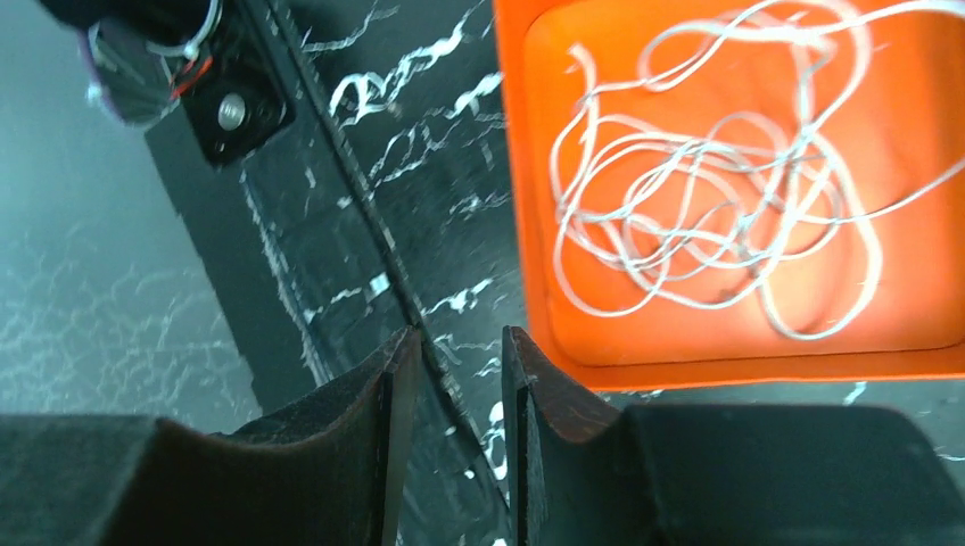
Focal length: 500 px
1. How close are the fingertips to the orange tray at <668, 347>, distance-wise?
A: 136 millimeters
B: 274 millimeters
A
